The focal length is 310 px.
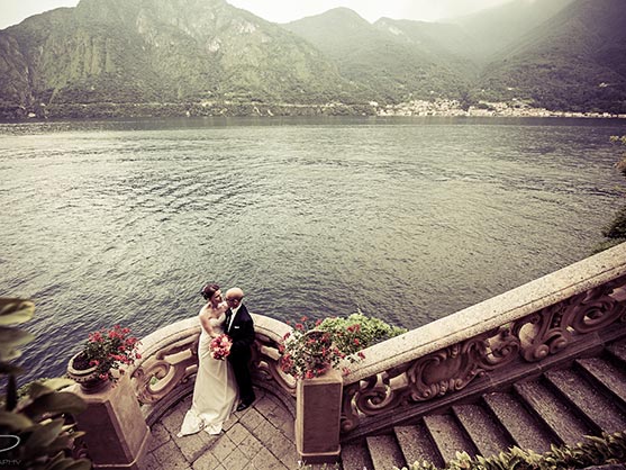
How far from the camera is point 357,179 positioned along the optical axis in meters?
43.8

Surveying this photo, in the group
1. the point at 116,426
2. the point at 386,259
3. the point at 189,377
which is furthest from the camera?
the point at 386,259

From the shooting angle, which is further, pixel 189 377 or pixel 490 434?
pixel 189 377

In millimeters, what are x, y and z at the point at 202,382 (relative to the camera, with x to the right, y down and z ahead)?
(-1873, 2505, 5222)

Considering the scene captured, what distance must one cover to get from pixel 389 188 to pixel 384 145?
122ft

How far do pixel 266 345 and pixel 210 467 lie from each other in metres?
1.91

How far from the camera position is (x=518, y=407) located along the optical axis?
4.31 metres

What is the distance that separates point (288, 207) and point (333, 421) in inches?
1147

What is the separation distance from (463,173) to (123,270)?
1725 inches

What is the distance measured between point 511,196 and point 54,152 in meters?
78.4

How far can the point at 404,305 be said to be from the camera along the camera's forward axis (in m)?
17.3

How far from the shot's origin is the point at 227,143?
7449 cm

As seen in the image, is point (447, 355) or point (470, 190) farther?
point (470, 190)

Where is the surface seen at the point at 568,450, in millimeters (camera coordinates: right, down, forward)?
(2438, 2062, 3126)

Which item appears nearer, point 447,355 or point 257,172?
point 447,355

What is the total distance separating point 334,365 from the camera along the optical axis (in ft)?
13.9

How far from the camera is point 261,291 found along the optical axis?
731 inches

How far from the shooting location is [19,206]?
3164 centimetres

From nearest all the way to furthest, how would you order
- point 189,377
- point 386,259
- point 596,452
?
1. point 596,452
2. point 189,377
3. point 386,259

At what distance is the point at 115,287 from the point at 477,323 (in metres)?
20.6

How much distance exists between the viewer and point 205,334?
5043mm

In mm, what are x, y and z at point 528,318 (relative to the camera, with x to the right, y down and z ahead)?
(2756, 1072, 4155)

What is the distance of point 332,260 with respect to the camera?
22093 mm
